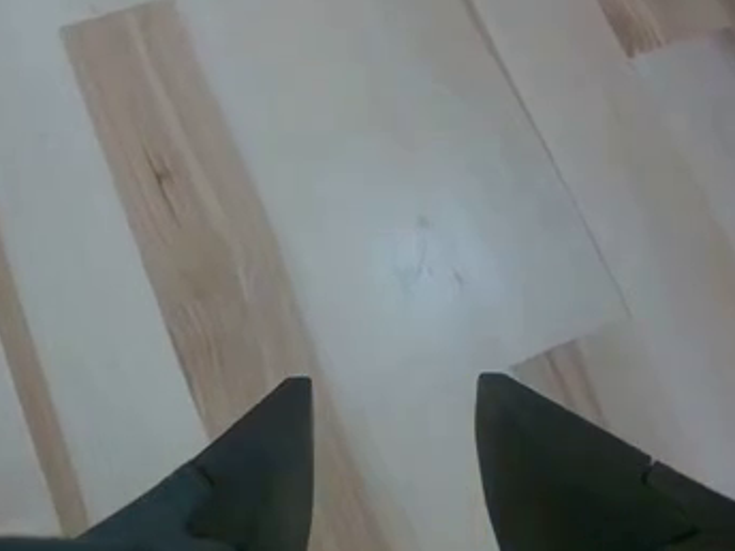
<question>Find the distance between the surface at 577,255 and the surface at 347,338. Use centimeters. No need to be exact.</question>
<answer>8</answer>
<question>The surface at 577,255 or the surface at 16,364, which one's closer?</question>
<answer>surface at 16,364</answer>
<question>In the actual world, the surface at 43,376 is how far from the surface at 387,263? Use centimeters. No need to be exact.</question>
<answer>10</answer>
<question>Give me the depth of the surface at 387,263. Use centimeters. No need to be exact.</question>
<answer>21</answer>
<question>please estimate depth for the surface at 347,338
Use centimeters. No need to be exact.</question>
<answer>21</answer>
<question>how far away is the surface at 392,460 from the surface at 16,364
Use centimeters. No need to be exact.</question>
<answer>11</answer>
